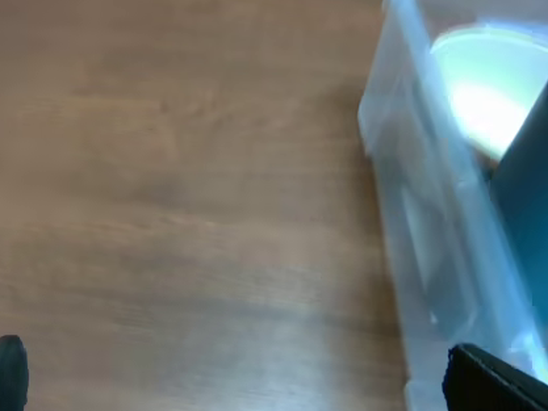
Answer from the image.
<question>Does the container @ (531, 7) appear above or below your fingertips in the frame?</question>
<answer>above</answer>
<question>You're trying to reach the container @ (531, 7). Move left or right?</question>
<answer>right</answer>
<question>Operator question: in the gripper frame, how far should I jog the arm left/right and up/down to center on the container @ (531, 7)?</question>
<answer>right 0.243 m, up 0.068 m</answer>
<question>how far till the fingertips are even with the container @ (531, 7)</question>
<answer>0.318 m</answer>
